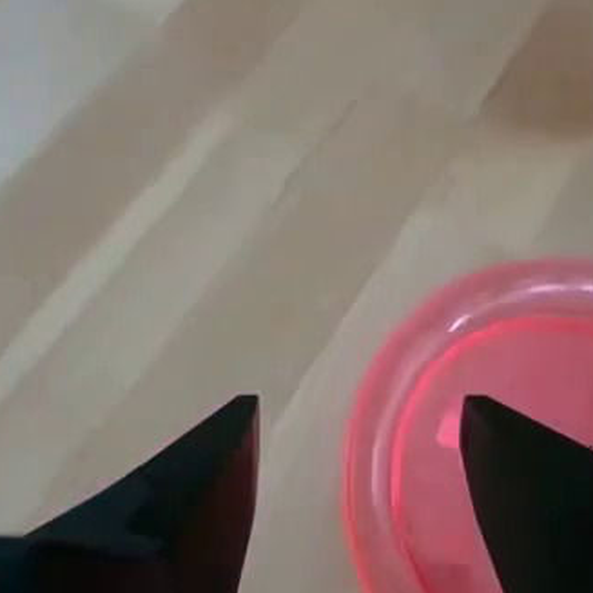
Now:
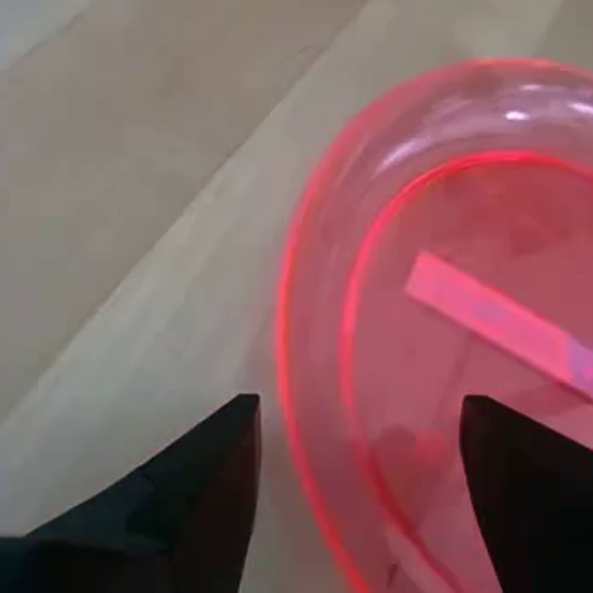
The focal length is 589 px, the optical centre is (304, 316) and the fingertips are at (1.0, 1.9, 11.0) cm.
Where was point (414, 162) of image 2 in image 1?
[451, 334]
